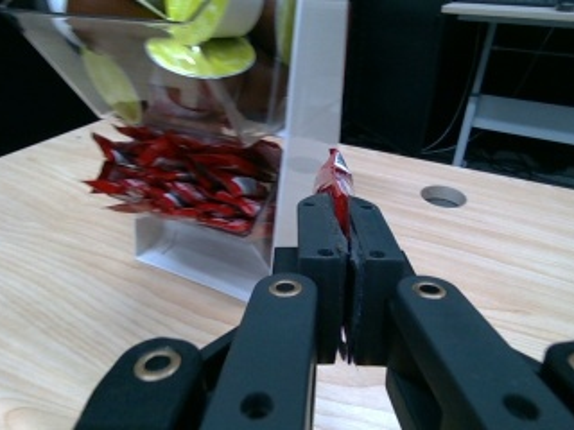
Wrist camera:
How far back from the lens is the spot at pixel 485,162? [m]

1.880 m.

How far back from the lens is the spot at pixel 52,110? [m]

1.051 m.

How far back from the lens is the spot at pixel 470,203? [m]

0.416 m.

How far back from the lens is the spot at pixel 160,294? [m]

0.312 m.

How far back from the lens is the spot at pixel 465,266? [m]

0.331 m.

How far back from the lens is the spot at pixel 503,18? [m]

1.277 m.

